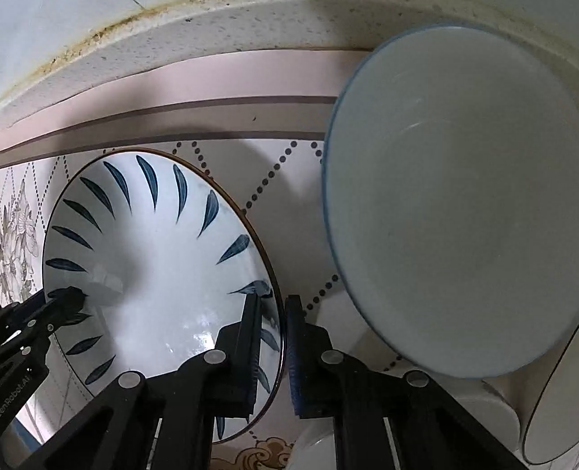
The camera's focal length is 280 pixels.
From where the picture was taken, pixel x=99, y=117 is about 0.156 m away.
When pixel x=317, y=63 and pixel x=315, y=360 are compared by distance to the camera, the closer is pixel x=315, y=360.
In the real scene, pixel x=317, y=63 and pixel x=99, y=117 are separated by 0.157 m, point to point.
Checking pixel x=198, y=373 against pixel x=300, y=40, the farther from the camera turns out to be pixel x=300, y=40.
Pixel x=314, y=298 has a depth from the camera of 0.140 m.
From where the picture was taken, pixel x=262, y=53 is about 0.131 m away.
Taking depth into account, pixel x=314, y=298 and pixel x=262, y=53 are 0.136 m apart.
